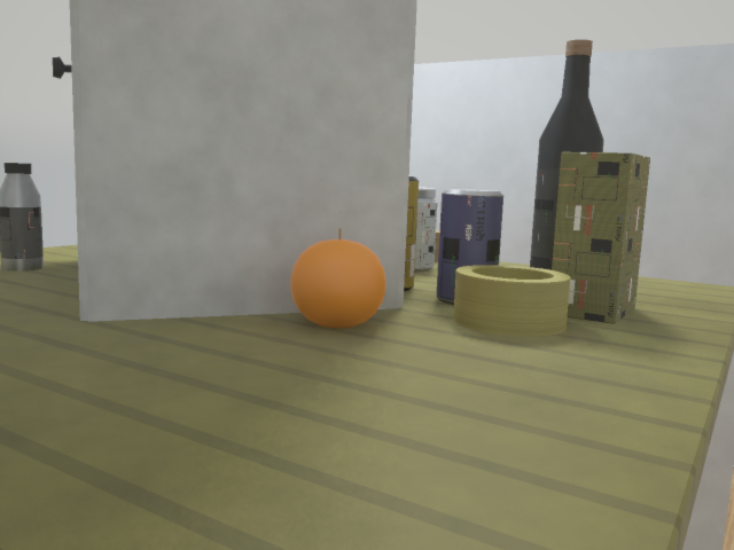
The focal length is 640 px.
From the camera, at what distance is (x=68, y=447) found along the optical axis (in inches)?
12.16

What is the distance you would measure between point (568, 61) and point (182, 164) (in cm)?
47.9

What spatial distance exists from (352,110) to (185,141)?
158mm

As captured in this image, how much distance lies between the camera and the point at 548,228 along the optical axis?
0.779m

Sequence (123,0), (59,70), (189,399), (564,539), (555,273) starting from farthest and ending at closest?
(59,70)
(555,273)
(123,0)
(189,399)
(564,539)

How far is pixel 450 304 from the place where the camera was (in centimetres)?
69.0

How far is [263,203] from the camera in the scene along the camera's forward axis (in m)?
0.594

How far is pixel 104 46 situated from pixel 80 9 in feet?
0.104

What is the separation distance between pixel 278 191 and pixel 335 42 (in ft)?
0.483

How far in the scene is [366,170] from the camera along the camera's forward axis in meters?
0.624

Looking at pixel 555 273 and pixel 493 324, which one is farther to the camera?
pixel 555 273

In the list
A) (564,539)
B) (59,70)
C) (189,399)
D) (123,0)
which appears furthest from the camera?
(59,70)

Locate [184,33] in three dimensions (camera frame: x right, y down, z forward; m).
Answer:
(-0.156, -0.206, 0.547)

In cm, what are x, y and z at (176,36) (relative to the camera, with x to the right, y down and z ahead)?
(-16.2, -20.3, 54.5)

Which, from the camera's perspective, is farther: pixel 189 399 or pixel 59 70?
pixel 59 70

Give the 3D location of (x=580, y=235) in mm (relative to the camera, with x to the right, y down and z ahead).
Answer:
(210, -39, 631)

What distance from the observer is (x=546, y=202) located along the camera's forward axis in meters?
0.779

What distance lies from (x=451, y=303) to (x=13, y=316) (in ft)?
1.374

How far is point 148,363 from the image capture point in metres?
0.444

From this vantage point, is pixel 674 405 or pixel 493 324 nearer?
pixel 674 405

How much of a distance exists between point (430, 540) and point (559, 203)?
18.26 inches

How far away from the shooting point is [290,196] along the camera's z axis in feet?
1.974

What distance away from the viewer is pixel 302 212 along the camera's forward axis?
1.995 ft
